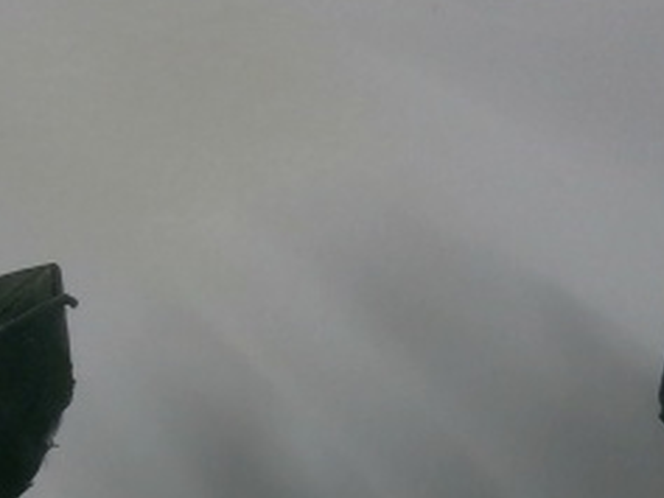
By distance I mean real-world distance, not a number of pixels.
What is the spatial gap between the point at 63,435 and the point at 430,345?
9.2 centimetres

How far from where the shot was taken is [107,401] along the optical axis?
0.149 metres

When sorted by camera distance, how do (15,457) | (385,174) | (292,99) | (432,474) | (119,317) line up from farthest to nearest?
(292,99), (385,174), (119,317), (432,474), (15,457)

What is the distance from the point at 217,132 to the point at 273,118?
1.9cm

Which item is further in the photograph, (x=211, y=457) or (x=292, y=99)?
(x=292, y=99)

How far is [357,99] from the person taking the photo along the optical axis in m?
0.204

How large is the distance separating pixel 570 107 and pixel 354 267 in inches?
3.45

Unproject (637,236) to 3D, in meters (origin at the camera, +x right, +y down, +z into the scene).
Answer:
(0.080, -0.003, 0.163)

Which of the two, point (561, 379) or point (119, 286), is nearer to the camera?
point (561, 379)

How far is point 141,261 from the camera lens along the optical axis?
0.569 feet

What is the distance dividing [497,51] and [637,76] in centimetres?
4.5

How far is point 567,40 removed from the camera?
0.211 metres

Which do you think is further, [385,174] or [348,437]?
[385,174]

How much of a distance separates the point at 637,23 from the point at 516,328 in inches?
5.08

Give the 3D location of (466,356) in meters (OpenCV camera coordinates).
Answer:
(0.032, 0.026, 0.148)

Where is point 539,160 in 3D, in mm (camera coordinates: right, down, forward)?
(60, -26, 181)

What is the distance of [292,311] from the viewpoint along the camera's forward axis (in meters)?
0.159

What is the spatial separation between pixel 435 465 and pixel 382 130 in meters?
0.105

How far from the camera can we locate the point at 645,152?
0.179 metres

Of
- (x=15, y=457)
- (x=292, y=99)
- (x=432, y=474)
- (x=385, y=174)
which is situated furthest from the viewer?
(x=292, y=99)

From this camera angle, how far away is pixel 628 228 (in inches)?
6.50

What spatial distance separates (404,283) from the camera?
16.1 cm

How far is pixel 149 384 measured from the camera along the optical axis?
0.151 metres
